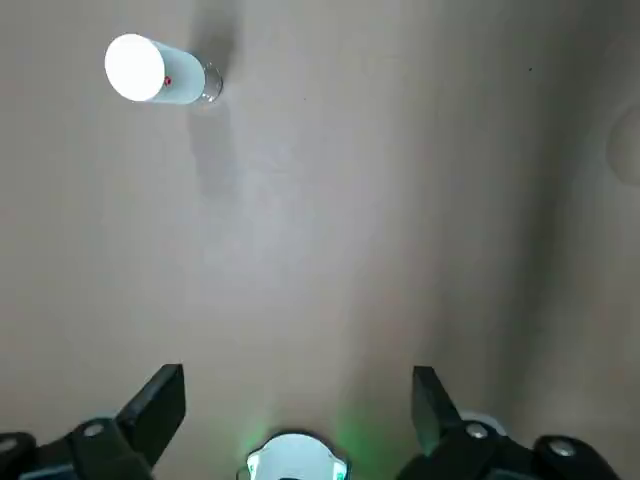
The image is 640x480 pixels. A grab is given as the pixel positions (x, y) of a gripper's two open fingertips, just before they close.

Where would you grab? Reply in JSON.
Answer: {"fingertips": [[147, 111], [153, 29]]}

